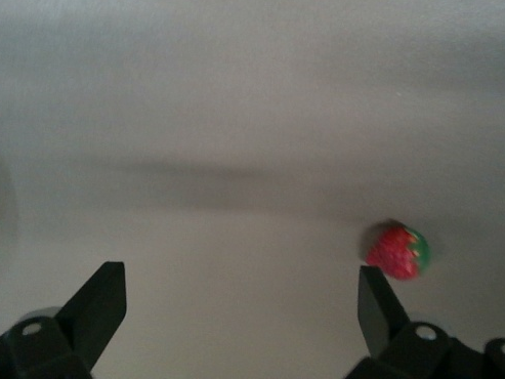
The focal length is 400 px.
[request] how far sideways is the small red strawberry @ (x=402, y=253) from the tool tip
[m]
[reply] 0.09 meters to the right.
[request] How far must you still advance to be level with the small red strawberry @ (x=402, y=253) in m?
[reply] 0.07 meters.
